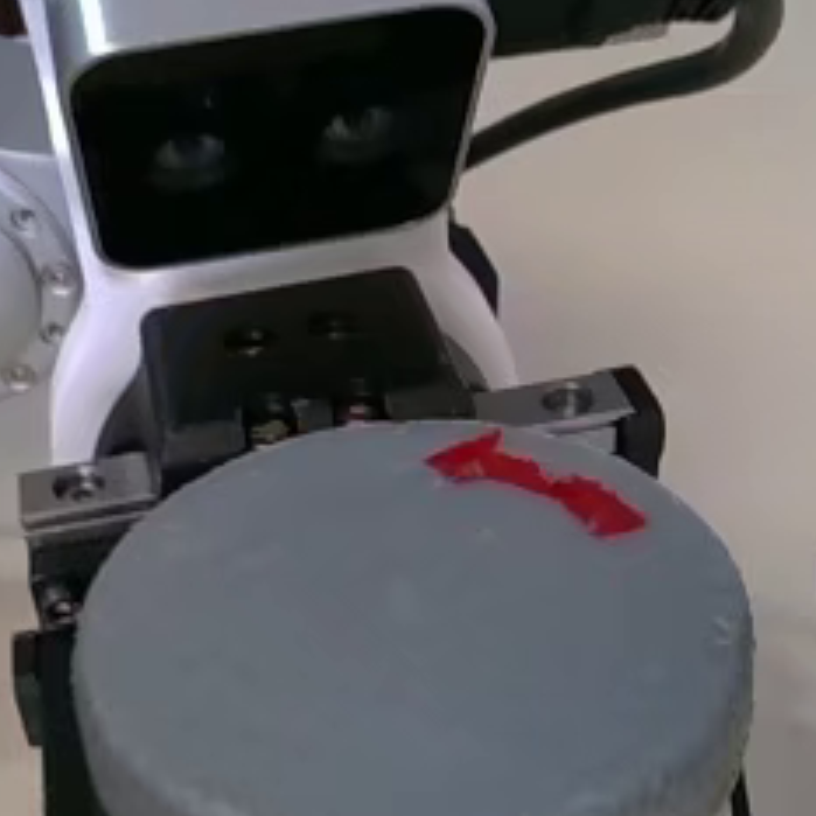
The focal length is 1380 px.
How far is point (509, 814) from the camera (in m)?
0.077
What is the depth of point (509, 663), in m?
0.086
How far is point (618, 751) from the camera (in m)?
0.080
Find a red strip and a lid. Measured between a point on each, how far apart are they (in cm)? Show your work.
Red strip: at (478, 460), depth ≈ 10.4 cm
Lid: at (415, 677), depth ≈ 8.6 cm
Gap in the image plane ≈ 1.5 cm
Depth gap = 10.4 − 8.6 = 1.8 cm
Straight-line distance = √(gap in the image plane² + depth gap²) = √(1.5² + 1.8²) = 2.3 cm
